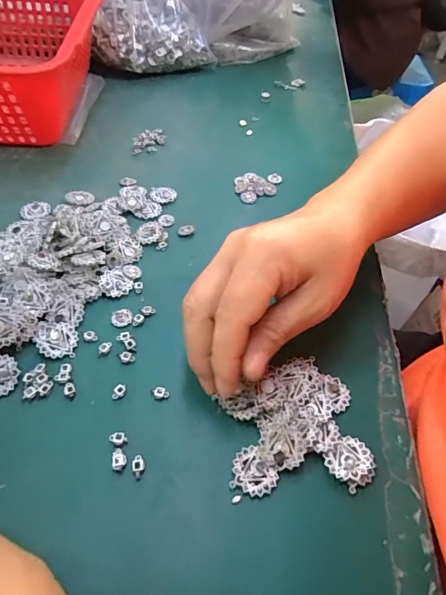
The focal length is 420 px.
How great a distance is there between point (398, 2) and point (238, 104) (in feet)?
2.266

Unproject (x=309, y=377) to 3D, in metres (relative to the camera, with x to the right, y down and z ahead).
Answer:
(0.051, 0.044, 0.252)

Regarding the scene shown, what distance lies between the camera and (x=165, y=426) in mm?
245

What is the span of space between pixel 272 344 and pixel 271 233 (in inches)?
2.34

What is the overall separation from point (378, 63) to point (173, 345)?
1.014m

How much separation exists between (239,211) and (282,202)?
42mm

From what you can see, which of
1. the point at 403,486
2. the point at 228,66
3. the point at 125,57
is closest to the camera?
the point at 403,486

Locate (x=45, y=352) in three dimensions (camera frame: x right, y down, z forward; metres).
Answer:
(-0.109, 0.031, 0.264)

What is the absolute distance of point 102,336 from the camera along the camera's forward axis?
0.275 metres

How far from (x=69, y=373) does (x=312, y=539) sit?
158 mm

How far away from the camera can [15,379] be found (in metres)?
0.252

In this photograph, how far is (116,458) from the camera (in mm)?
229

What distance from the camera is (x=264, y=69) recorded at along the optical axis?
55.8cm

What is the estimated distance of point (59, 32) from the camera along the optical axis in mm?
476

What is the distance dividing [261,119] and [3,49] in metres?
0.338

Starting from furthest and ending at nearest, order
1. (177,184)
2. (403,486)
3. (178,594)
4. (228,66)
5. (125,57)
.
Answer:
(228,66) > (125,57) > (177,184) > (403,486) > (178,594)

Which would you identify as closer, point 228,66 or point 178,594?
point 178,594

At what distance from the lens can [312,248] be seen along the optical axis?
0.217 m

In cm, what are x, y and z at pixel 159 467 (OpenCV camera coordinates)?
(-3.3, 8.6, 23.1)

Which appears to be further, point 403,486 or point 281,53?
point 281,53

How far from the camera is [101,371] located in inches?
10.29

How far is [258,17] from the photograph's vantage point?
1.675 ft

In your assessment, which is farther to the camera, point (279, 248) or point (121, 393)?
point (121, 393)
